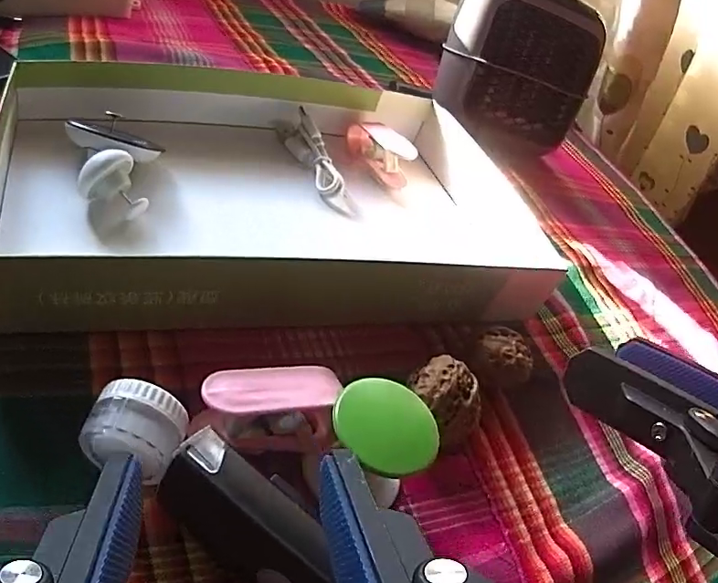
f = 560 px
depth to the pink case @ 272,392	15.7 centimeters.
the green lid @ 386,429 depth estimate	15.8 centimeters.
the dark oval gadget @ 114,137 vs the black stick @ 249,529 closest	The black stick.
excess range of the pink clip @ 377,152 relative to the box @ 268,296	10.6 centimeters.
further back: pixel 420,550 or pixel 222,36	Pixel 222,36.
